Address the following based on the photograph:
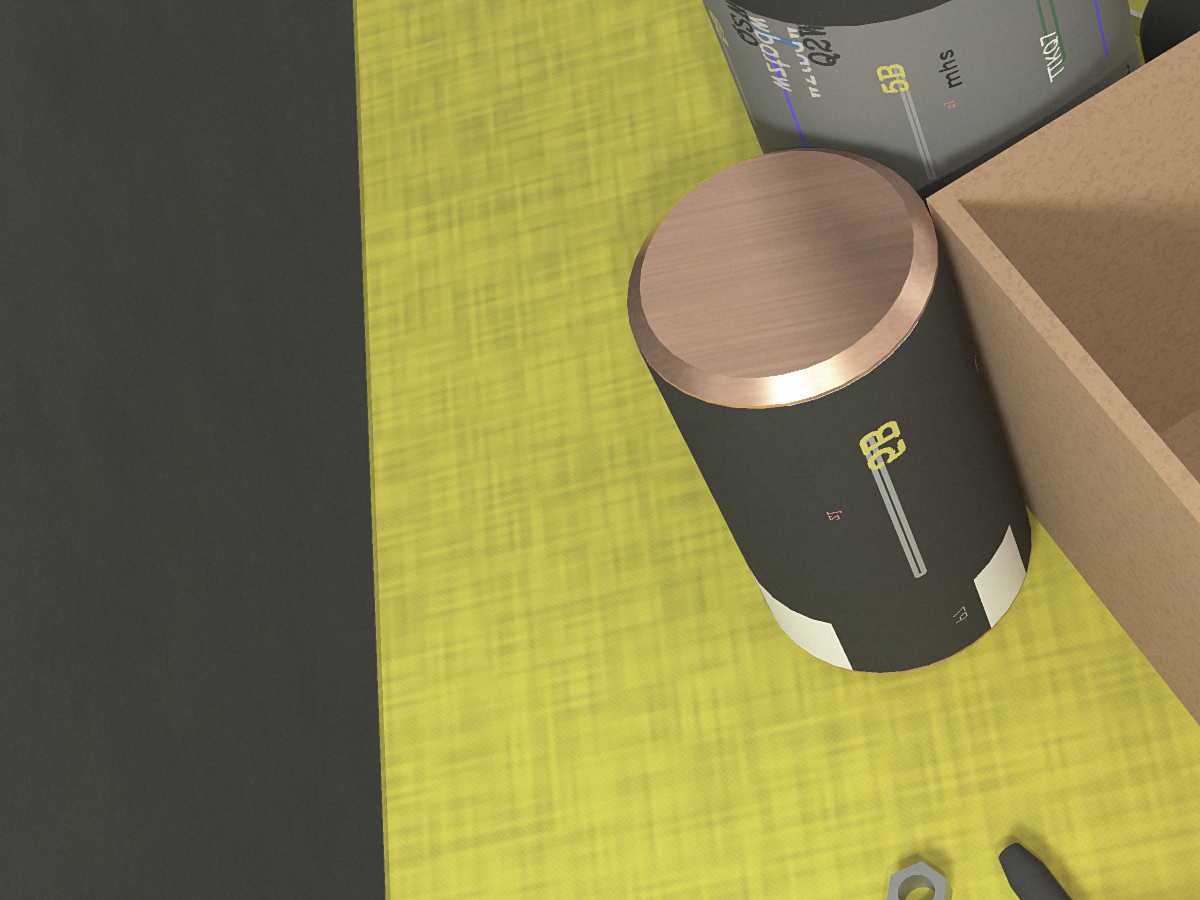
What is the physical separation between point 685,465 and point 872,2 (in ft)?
0.596

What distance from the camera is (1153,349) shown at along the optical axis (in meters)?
0.595

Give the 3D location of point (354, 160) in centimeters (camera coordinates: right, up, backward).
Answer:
(-13.0, 15.3, -136.5)

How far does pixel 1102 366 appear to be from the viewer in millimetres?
591

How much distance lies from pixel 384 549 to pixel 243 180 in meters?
0.529

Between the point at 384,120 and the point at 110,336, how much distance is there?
246 millimetres

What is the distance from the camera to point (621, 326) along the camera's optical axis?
693 mm

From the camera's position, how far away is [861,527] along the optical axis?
55.3cm

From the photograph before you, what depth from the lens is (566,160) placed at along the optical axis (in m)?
0.733

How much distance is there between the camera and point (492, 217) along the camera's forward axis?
0.729 m

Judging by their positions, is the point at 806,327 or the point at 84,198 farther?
the point at 84,198

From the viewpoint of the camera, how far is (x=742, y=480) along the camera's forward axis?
0.546 m

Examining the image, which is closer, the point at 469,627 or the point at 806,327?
the point at 806,327

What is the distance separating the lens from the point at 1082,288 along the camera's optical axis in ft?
1.860

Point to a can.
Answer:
(835, 405)

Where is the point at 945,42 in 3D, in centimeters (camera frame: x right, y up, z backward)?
(6.9, 8.2, -51.9)

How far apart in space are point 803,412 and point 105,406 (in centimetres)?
48.6

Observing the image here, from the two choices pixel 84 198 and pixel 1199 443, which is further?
pixel 84 198
